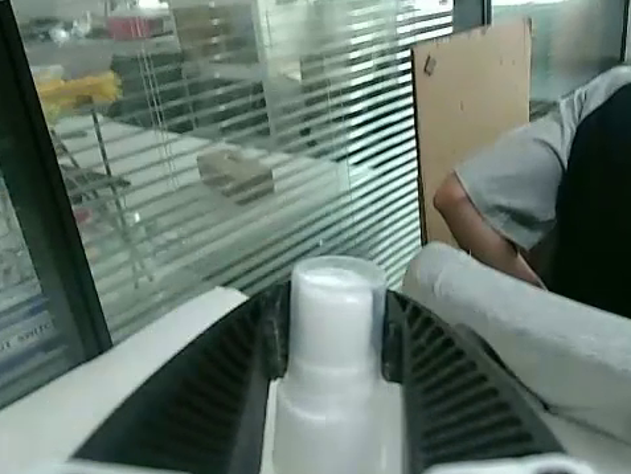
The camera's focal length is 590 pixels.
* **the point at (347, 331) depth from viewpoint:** 123 mm
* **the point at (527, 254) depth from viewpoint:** 661 mm
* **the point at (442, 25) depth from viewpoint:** 935 mm
